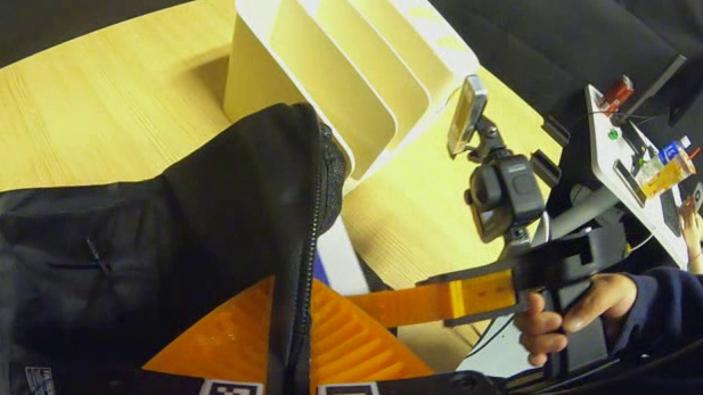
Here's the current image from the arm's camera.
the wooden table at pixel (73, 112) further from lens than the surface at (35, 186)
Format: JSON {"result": true}
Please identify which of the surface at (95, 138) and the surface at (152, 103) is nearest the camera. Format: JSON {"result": "surface at (95, 138)"}
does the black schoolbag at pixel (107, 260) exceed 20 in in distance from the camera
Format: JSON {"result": false}
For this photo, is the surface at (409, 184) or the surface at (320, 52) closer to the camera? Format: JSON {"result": "surface at (320, 52)"}
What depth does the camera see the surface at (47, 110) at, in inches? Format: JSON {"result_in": 14.3}
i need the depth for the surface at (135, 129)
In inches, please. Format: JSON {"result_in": 16.2}
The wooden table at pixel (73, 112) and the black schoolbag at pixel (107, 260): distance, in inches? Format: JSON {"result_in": 10.7}
